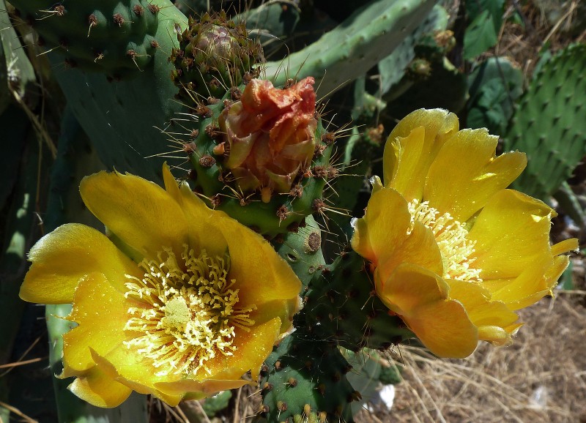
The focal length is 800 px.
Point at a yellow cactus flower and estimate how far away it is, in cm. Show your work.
Location: (160, 293)
Opposite edges: (31, 253), (288, 330)
Size in pixels = √((288 − 31)² + (330 − 253)²) = 268 px
True size ≈ 7.7 cm
Distance from the camera = focal length × true size / size in pixels = 800 × 7.7 / 268 = 23.0 cm
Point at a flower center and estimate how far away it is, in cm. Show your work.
Location: (184, 311)
Opposite edges: (179, 372), (190, 249)
Size in pixels = √((190 − 179)² + (372 − 249)²) = 123 px
True size ≈ 3.7 cm
Distance from the camera = focal length × true size / size in pixels = 800 × 3.7 / 123 = 24.1 cm
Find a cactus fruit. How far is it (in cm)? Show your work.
Location: (350, 307)
Opposite edges: (319, 276), (391, 345)
Size in pixels = √((391 − 319)² + (345 − 276)²) = 100 px
True size ≈ 3.0 cm
Distance from the camera = focal length × true size / size in pixels = 800 × 3.0 / 100 = 24.0 cm
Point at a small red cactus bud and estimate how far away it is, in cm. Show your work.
Location: (269, 134)
Opposite edges: (249, 191), (305, 78)
Size in pixels = √((305 − 249)² + (191 − 78)²) = 126 px
True size ≈ 3.2 cm
Distance from the camera = focal length × true size / size in pixels = 800 × 3.2 / 126 = 20.3 cm
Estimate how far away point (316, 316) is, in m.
0.255
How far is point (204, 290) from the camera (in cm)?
24.5
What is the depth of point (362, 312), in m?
0.236
